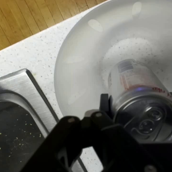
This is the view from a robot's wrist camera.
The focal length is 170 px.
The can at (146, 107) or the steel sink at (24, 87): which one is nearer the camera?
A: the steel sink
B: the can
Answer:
B: the can
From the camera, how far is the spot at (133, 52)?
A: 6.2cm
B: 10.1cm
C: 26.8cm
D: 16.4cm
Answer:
C: 26.8cm
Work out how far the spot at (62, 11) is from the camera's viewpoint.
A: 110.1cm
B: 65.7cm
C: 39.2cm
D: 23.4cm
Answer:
A: 110.1cm
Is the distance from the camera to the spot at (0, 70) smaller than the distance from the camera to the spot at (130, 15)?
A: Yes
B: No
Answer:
B: No
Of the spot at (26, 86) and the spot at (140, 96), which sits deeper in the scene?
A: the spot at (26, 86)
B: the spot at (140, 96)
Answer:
A: the spot at (26, 86)
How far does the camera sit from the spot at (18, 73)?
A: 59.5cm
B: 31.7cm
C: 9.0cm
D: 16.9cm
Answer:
B: 31.7cm
